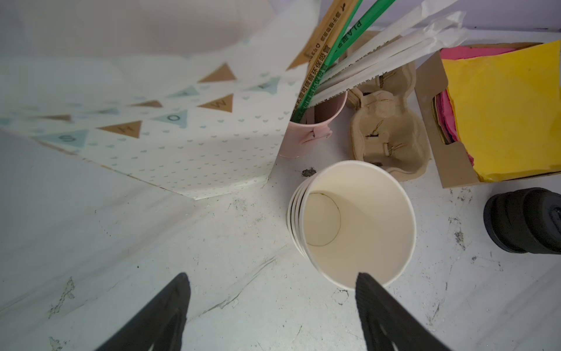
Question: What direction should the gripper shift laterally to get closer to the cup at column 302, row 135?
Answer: right

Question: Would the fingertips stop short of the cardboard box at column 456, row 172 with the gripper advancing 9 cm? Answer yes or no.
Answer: yes

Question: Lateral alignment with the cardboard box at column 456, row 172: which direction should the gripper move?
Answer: right

